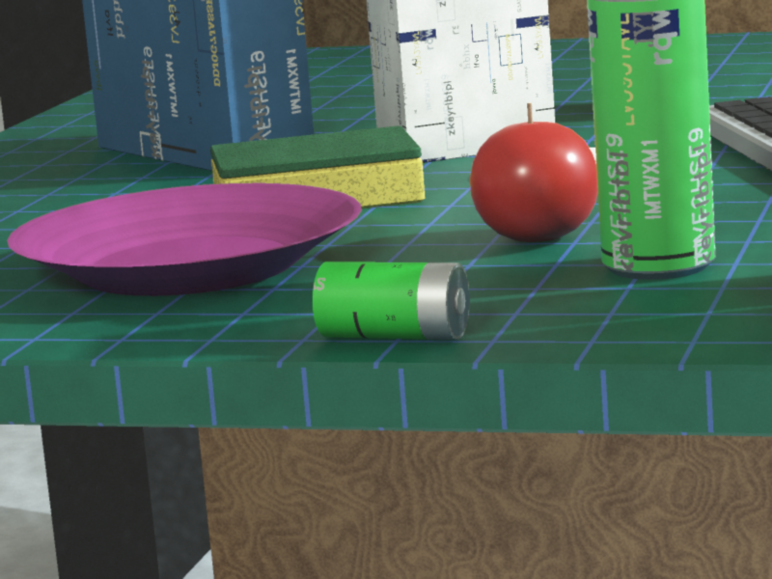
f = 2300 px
Can you tell how far the plate near (185,236) is from the camera? The camera's distance to the plate near (185,236) comes out to 1.201 m.
Report the depth value at the sponge near (331,164). Judging by eye, the sponge near (331,164) is 1.244 m from the camera.
From the camera, how far is the battery near (391,300)? From the viewpoint of this photo, the battery near (391,300) is 0.979 m away.
Looking at this photo, is pixel (344,123) farther from the camera than pixel (528,272)? Answer yes or no. yes
How far does pixel (623,168) lie from the point of view of this shot? The estimated depth of pixel (623,168) from the camera is 1.048 m.
From the camera's point of view, is pixel (338,159) more than 0.6 m away? Answer yes or no. yes
What's the range from the camera to pixel (50,258)? From the viewpoint of this photo, pixel (50,258) is 1.140 m away.
